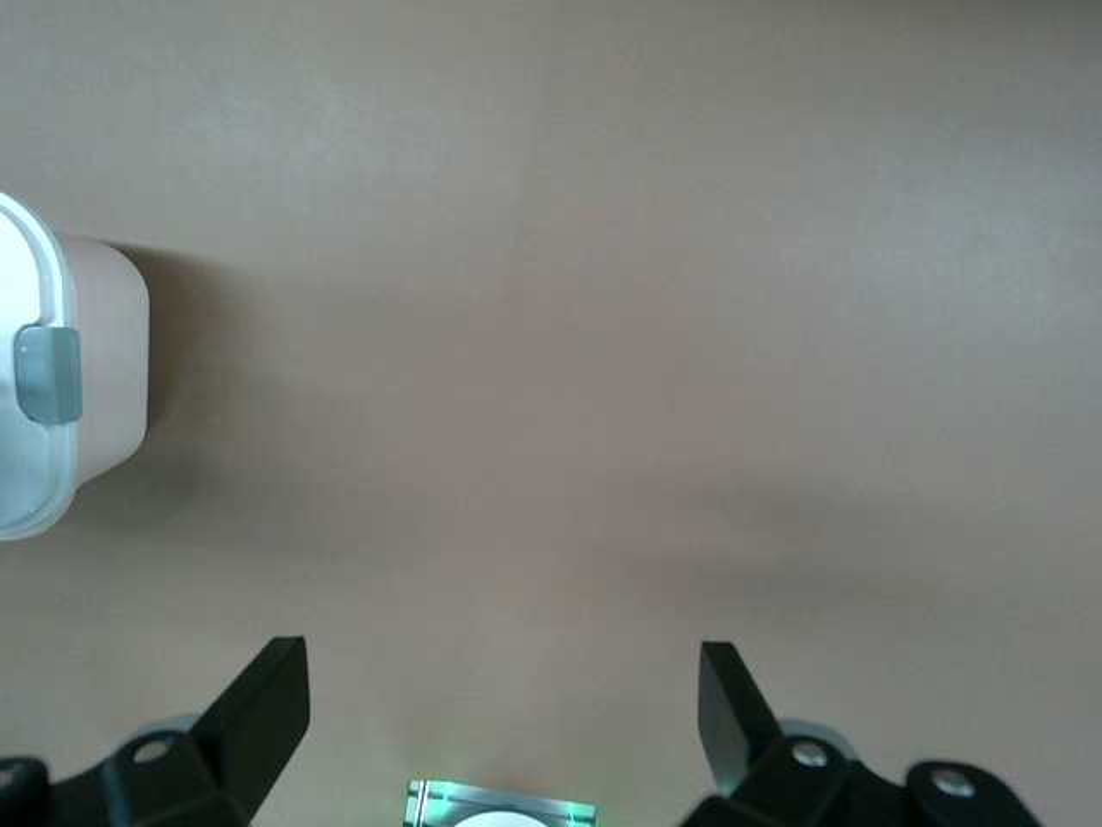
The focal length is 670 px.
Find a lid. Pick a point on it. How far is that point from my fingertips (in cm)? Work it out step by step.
Where the fingertips would meet: pixel (511, 658), depth ≈ 16.4 cm
Lid: pixel (40, 343), depth ≈ 42.6 cm
Ahead = object depth - fingertip depth = 42.6 - 16.4 = 26.2 cm
Right of the fingertips ≈ -32.2 cm
Down from the fingertips ≈ -10.7 cm
Straight-line distance = √(ahead² + right² + down²) = √(26.2² + (-32.2)² + (-10.7)²) = 42.9 cm
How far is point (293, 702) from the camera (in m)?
0.144
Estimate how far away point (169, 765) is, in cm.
10.3
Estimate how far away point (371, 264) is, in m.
0.578
